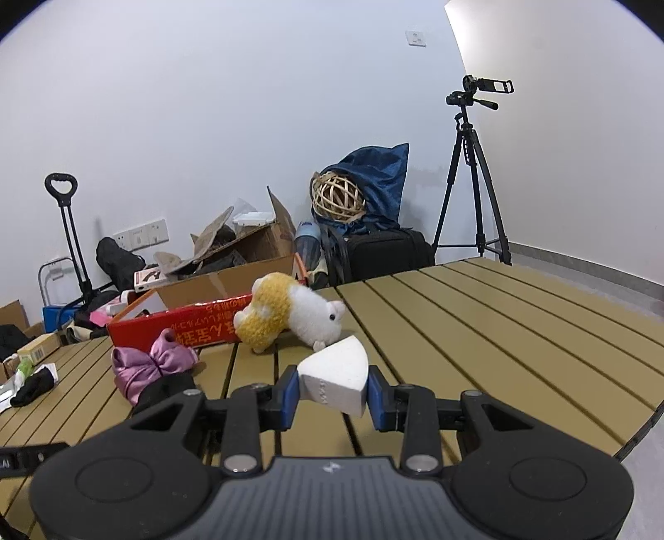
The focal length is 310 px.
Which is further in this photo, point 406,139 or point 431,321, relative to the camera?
point 406,139

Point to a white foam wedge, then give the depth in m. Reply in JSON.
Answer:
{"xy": [334, 381], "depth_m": 0.127}

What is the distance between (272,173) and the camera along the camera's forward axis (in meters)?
1.088

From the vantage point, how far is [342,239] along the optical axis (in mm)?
650

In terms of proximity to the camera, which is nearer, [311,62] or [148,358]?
[148,358]

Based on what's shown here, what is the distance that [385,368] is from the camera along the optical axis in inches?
12.23

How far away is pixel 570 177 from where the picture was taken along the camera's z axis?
1616mm

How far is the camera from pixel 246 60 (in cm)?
93.7

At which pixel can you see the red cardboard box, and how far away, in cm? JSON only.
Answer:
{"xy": [186, 327], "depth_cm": 41.2}

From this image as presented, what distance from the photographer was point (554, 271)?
2.016 metres

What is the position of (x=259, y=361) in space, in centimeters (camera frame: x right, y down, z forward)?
(-9.3, 7.7, 37.7)

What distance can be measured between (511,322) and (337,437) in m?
0.263

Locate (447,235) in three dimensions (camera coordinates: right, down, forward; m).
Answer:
(0.495, -0.280, 1.253)

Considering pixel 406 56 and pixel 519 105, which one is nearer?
pixel 406 56

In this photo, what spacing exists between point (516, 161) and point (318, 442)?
9.084ft

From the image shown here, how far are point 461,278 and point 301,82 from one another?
1020mm

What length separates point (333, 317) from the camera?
365 mm

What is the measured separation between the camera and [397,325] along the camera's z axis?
0.400 metres

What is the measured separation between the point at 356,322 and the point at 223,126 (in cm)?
101.3

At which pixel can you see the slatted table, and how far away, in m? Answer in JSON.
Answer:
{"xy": [498, 332], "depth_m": 0.326}
